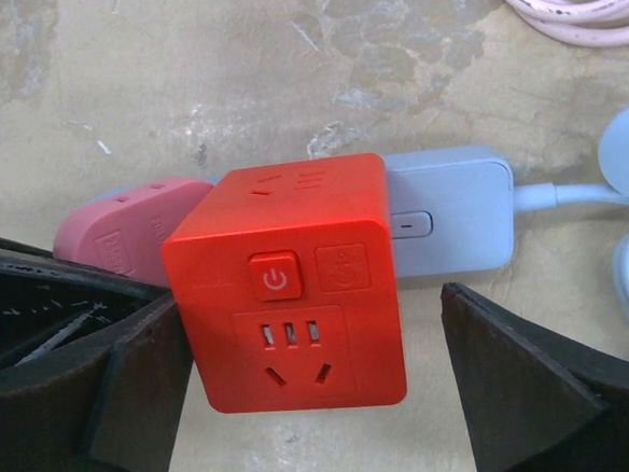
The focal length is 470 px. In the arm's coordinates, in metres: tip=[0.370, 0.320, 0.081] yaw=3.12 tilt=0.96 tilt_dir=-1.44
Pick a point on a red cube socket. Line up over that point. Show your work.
Red cube socket: pixel (279, 261)
Where the gripper would land: (321, 302)
Gap right in the image ≈ -0.002 m
Gap up in the image ≈ 0.011 m
Image right, in the arm's axes = (cos(yaw), sin(yaw)) = (cos(3.12), sin(3.12)) = (-1.000, 0.022)
Image up, in the arm's axes = (-sin(yaw), cos(yaw)) = (-0.022, -1.000)
Move = gap right × image right + gap up × image up = -0.002 × (-1.000, 0.022) + 0.011 × (-0.022, -1.000) = (0.002, -0.011) m
New position = tip + move = (0.370, 0.320) + (0.002, -0.011) = (0.372, 0.309) m
Length of the move = √(0.002² + (-0.011)²) = 0.011 m
Lined up to begin with (within 0.02 m)? 0.011 < 0.02, so yes
